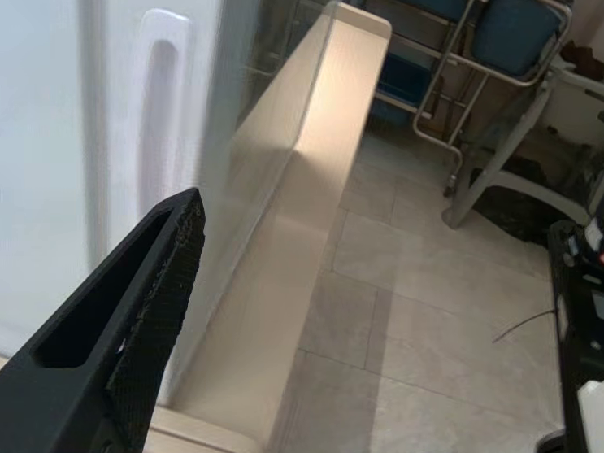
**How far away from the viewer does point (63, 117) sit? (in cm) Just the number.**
26.1

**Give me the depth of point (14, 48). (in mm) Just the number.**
240

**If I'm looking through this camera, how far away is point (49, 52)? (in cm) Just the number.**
23.8

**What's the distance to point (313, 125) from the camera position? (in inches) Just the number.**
30.2

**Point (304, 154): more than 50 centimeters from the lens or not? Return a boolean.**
true

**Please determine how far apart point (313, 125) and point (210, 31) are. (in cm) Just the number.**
55.1

